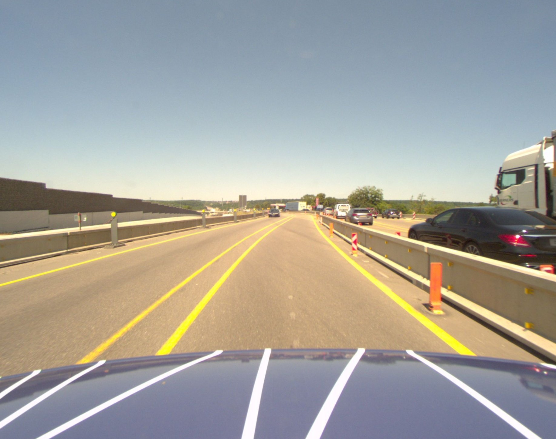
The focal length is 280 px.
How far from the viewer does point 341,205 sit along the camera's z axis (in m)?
35.4

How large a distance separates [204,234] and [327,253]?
1034 cm

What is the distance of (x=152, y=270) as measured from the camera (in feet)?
24.5

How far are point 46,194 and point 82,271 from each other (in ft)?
101

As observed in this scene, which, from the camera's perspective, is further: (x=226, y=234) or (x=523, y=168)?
(x=226, y=234)

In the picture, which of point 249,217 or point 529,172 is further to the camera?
point 249,217

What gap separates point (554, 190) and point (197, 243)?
45.2 feet

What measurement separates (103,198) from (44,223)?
17.0 metres

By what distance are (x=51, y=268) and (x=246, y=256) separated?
5785 millimetres

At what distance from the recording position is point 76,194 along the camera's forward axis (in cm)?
3653

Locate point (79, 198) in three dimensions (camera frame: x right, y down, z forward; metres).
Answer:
(-27.89, -2.94, 37.31)

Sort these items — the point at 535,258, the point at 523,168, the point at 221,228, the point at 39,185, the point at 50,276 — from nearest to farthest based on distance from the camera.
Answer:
the point at 535,258
the point at 50,276
the point at 523,168
the point at 221,228
the point at 39,185

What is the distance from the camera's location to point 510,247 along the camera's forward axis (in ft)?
18.1

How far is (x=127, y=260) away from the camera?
904cm

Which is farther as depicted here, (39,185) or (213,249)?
(39,185)

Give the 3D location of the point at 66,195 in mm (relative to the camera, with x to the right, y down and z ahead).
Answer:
(-27138, -3087, 33966)

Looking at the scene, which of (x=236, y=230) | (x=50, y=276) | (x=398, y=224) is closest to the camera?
(x=50, y=276)

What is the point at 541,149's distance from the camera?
33.7 feet

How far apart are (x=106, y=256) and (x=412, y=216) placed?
43449 millimetres

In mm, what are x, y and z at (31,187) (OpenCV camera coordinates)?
(-25715, -3340, 27531)

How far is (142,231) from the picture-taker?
1422cm

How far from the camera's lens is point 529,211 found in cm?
1074

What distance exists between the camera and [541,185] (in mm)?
10072
